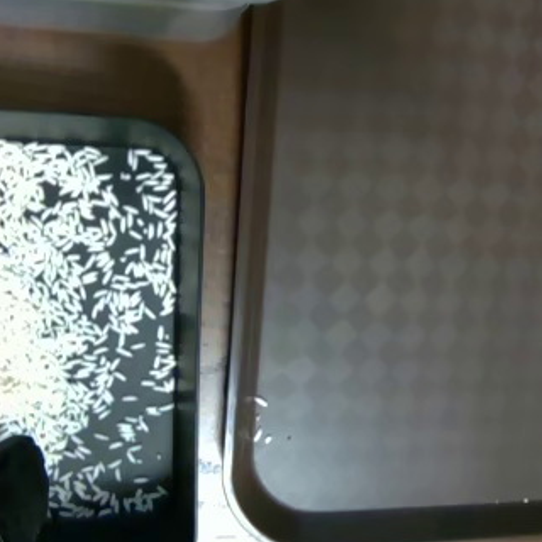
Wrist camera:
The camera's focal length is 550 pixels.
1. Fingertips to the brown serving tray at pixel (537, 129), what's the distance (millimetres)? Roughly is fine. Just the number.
228
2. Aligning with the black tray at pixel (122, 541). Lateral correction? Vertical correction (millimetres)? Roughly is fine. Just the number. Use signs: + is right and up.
-79, -147
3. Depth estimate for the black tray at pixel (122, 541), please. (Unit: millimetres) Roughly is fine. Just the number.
247
